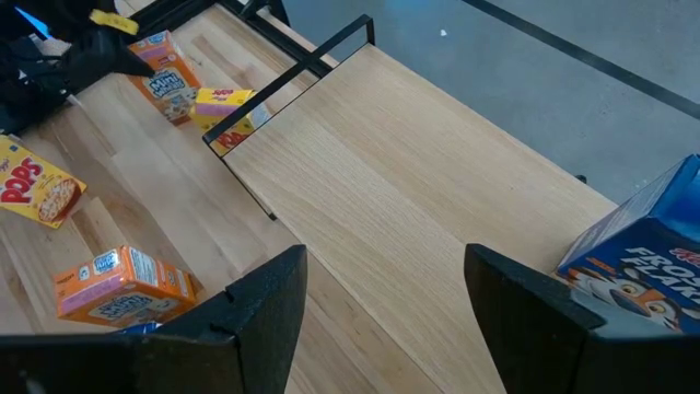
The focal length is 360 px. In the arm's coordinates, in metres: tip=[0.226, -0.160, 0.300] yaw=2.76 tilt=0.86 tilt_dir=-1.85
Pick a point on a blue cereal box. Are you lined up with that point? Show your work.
Blue cereal box: pixel (630, 263)
Going straight down, the gripper lands at: (400, 332)
Offset right in the image ≈ 0.120 m
Offset up in the image ≈ 0.020 m
Image right, in the arm's axes = (cos(yaw), sin(yaw)) = (cos(2.76), sin(2.76)) = (-0.928, 0.372)
Image up, in the arm's axes = (-sin(yaw), cos(yaw)) = (-0.372, -0.928)
Move = offset right × image right + offset up × image up = 0.120 × (-0.928, 0.372) + 0.020 × (-0.372, -0.928) = (-0.119, 0.026) m
New position = tip + move = (0.226, -0.160) + (-0.119, 0.026) = (0.107, -0.134) m
Length of the move = √((-0.119)² + 0.026²) = 0.122 m
Lined up (within 0.02 m)? 0.122 ≥ 0.02, so no
